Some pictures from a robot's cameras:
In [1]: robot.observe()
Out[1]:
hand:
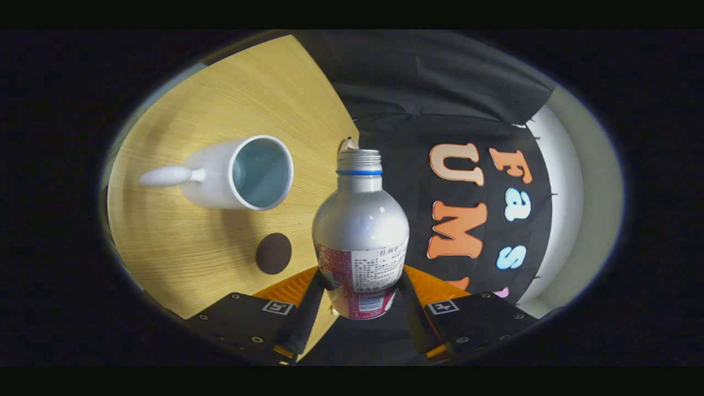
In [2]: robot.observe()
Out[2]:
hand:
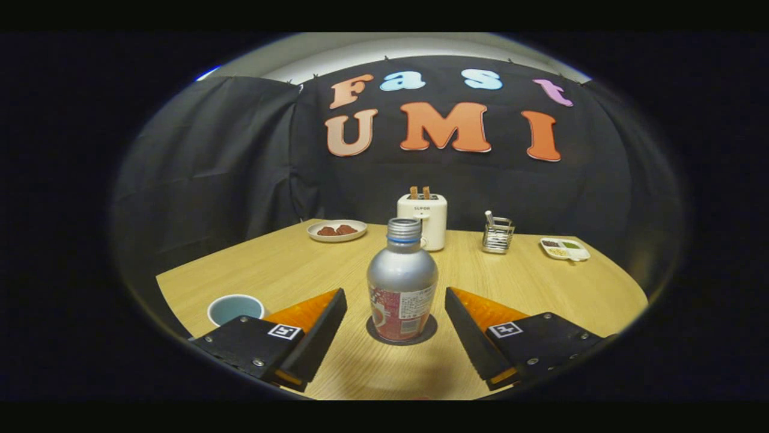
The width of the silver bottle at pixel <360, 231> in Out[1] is 6.1 centimetres.
